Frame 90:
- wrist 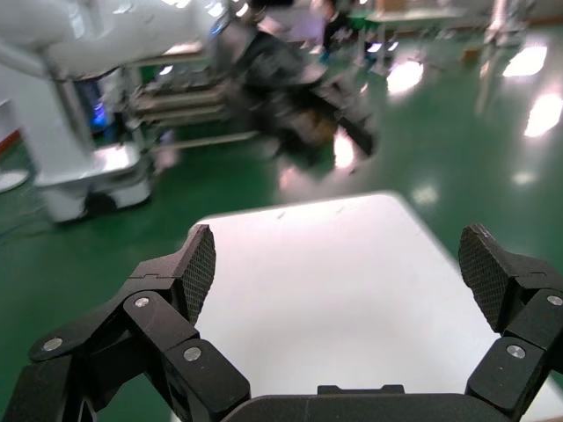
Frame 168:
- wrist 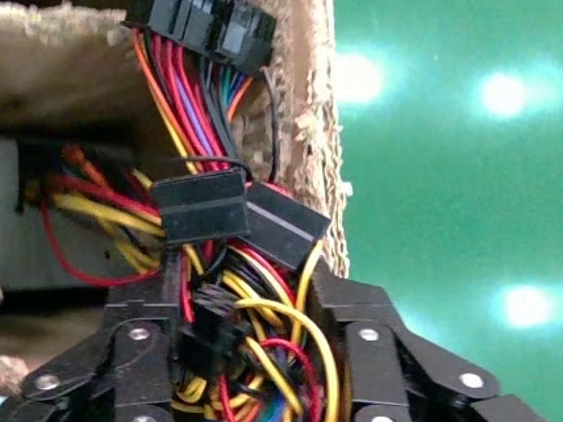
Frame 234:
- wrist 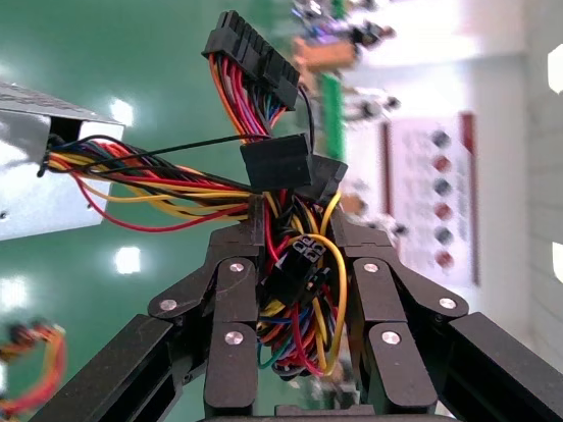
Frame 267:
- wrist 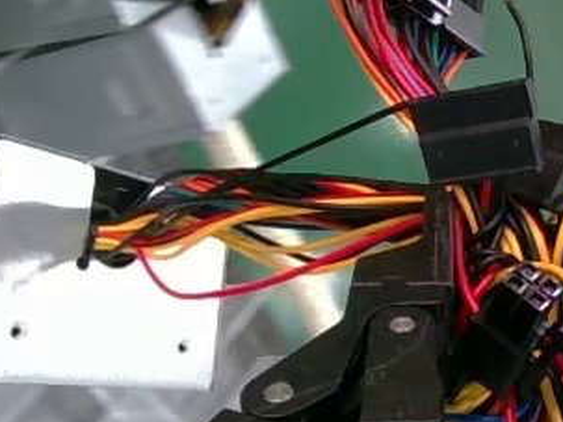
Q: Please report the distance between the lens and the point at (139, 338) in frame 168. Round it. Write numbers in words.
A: ten centimetres
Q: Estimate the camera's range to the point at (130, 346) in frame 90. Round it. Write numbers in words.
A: ten centimetres
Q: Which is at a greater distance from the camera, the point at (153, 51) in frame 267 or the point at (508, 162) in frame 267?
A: the point at (153, 51) in frame 267
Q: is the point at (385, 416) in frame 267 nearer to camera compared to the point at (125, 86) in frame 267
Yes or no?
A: yes
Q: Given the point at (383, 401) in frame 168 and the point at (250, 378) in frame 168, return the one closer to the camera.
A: the point at (383, 401) in frame 168
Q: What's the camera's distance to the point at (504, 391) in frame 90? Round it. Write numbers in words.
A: seven centimetres
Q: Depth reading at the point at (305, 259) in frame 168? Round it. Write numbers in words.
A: fourteen centimetres
